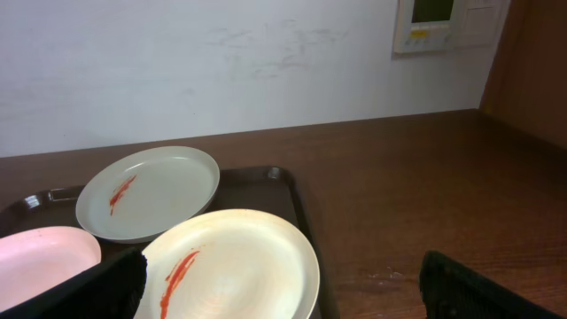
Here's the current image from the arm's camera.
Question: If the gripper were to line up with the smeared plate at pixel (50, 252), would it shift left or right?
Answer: left

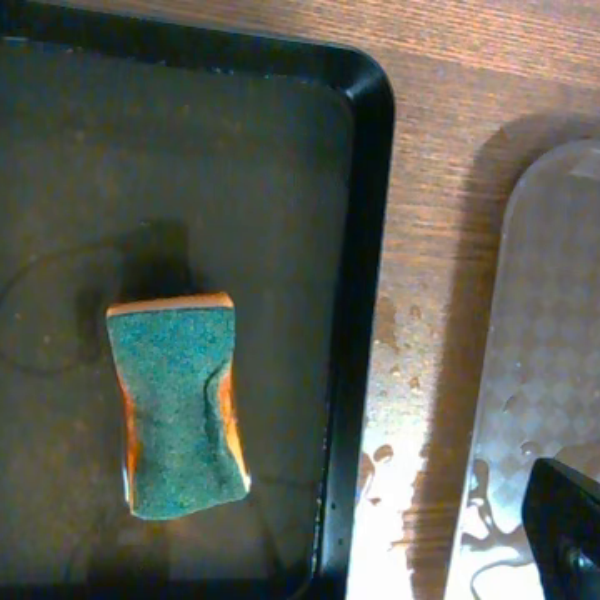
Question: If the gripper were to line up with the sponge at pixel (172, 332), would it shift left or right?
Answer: left

